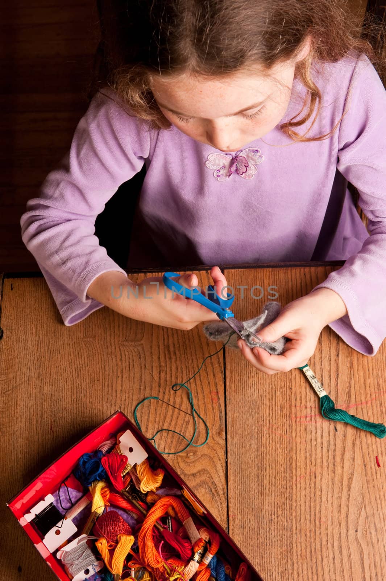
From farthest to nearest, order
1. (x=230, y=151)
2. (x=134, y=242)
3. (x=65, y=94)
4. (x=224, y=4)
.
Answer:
(x=65, y=94), (x=134, y=242), (x=230, y=151), (x=224, y=4)

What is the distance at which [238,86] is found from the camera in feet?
1.75

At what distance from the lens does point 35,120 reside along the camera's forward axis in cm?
170

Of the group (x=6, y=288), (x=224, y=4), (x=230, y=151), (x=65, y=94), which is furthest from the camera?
(x=65, y=94)

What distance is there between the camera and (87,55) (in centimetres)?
169

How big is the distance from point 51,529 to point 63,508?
0.03m

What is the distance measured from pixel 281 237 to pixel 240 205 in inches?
4.6

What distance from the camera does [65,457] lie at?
0.67 metres

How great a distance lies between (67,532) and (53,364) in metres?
0.24

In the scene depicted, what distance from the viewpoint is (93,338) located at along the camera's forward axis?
0.77 meters

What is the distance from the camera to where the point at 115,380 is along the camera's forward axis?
75 centimetres

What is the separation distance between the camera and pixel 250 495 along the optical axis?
676 mm

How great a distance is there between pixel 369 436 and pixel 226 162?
481 millimetres

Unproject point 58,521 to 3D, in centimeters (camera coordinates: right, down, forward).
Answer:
(-19, 32, 66)

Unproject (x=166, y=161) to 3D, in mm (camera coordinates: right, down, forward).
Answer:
(-46, -221, 822)

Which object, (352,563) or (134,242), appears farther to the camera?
(134,242)

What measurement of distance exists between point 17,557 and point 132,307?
0.39 m

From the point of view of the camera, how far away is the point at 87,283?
0.76 metres

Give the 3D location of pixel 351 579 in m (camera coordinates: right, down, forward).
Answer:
(0.21, 0.39, 0.64)

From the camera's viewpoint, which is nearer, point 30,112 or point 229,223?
point 229,223

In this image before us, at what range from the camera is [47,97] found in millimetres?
1707

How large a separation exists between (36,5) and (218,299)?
1.68 m

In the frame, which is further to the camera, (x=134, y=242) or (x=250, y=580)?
(x=134, y=242)
